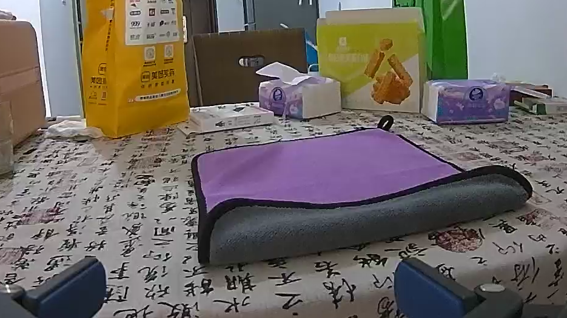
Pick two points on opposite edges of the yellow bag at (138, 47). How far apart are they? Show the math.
Actual span ≈ 19.3 cm
Opposite edges: (82, 49), (185, 46)
Span in the image = sqrt((185 - 82)^2 + (49 - 46)^2) = 103 px
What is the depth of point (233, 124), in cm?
77.0
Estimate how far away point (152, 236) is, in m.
0.375
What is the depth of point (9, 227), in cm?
40.5
